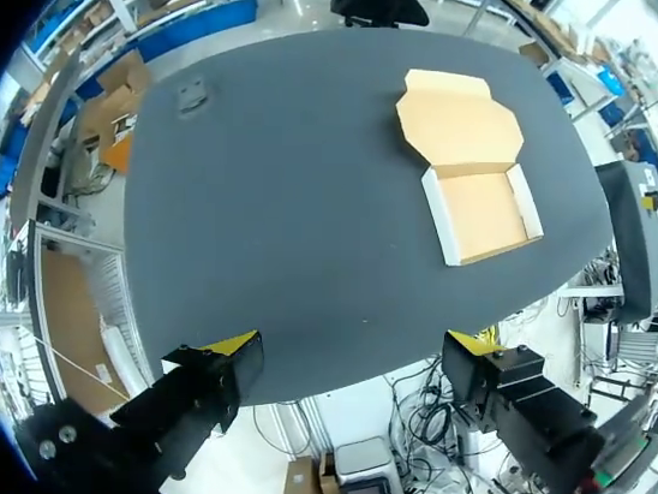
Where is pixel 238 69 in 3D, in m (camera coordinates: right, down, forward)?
(-0.201, -0.372, 0.412)

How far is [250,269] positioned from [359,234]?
6.44 inches

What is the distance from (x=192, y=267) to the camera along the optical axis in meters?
0.34

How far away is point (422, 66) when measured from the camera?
42.6cm

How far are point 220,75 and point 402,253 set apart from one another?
0.51m

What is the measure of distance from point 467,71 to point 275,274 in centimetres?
62.1

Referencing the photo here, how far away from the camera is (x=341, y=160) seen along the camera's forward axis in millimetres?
378

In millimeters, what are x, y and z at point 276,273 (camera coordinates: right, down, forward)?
(-73, 37, 347)

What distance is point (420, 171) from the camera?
379 millimetres

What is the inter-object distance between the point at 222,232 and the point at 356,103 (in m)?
0.31

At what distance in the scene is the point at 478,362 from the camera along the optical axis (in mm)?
69

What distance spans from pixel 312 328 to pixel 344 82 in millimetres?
434

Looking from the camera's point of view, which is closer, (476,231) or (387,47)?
(476,231)

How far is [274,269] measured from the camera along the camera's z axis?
1.142 feet

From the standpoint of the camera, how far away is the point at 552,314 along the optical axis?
107.9 cm

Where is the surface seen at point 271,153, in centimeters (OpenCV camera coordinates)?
(-9.3, -14.8, 37.7)

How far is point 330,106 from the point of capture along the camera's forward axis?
1.299 feet

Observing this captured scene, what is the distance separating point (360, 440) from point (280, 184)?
1.11 metres

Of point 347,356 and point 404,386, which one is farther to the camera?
point 404,386

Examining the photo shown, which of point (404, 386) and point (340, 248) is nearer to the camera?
point (340, 248)

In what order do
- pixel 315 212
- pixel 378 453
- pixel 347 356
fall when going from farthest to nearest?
1. pixel 378 453
2. pixel 315 212
3. pixel 347 356

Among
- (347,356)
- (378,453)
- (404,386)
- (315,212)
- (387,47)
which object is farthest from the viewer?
(404,386)

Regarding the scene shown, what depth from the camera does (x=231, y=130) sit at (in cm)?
38.4
